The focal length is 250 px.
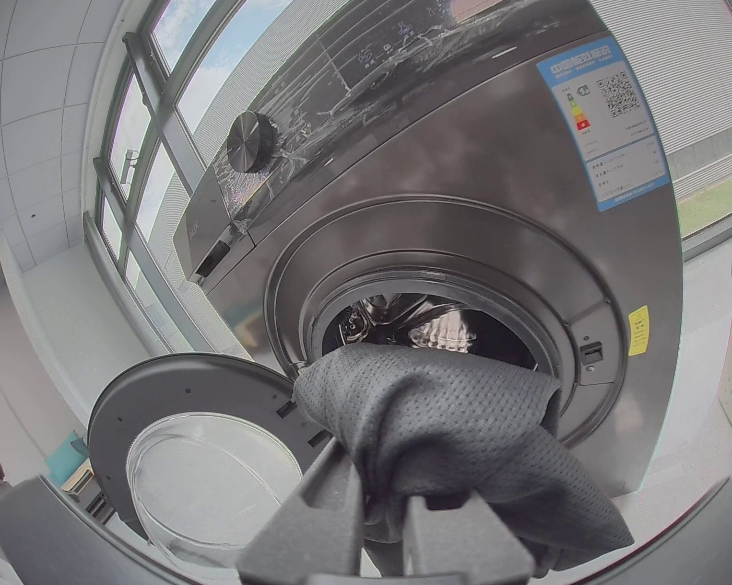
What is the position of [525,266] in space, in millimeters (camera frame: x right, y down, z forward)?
(128, -21, 177)

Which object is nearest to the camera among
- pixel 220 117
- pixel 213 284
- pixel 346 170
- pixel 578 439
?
pixel 346 170

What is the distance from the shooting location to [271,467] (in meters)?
0.319

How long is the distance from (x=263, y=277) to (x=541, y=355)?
12.76 inches

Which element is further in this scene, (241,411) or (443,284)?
(241,411)

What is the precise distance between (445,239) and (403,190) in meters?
0.053

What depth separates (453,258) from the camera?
0.668 ft

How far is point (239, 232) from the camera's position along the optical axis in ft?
0.889

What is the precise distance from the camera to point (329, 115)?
0.164 metres

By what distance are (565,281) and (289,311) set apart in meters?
0.309

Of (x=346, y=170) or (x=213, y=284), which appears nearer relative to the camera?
(x=346, y=170)

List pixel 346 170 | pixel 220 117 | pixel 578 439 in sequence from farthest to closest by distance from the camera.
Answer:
pixel 220 117 > pixel 578 439 > pixel 346 170

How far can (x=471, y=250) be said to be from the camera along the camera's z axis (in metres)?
0.191

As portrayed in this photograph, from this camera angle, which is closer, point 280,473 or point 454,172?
point 454,172

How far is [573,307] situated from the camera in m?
0.173

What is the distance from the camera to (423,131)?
15.2 cm

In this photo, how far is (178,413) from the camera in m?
0.294

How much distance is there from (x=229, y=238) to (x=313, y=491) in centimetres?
30.2

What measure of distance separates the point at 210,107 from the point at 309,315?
153.4 centimetres

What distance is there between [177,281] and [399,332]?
224.3cm

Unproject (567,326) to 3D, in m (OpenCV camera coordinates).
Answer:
(0.182, 0.032, 0.184)

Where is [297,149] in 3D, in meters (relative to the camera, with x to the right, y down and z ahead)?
(-0.059, -0.121, 0.190)

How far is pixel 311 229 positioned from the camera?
0.237 metres
